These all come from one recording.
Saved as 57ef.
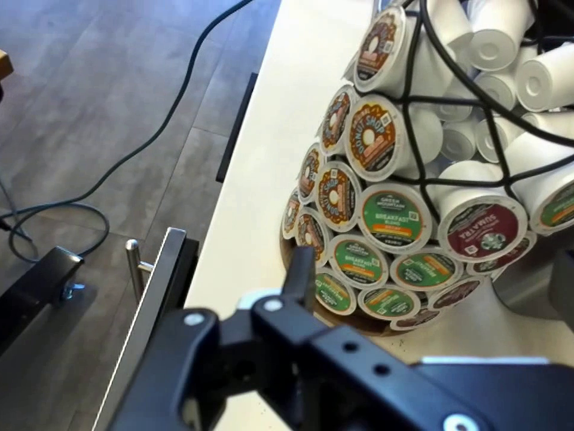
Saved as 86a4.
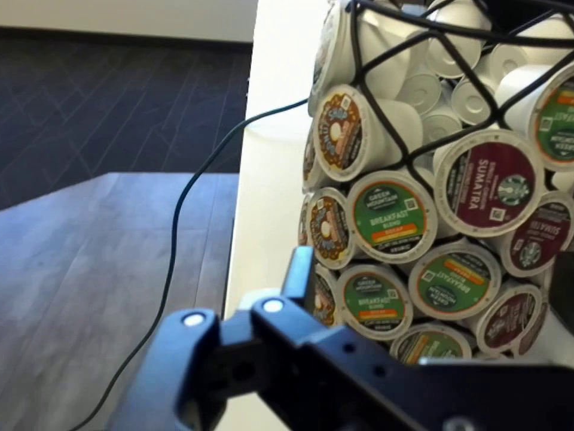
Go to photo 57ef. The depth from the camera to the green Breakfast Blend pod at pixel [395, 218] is 10.8in.
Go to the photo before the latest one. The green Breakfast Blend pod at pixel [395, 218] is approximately 1.9in in width.
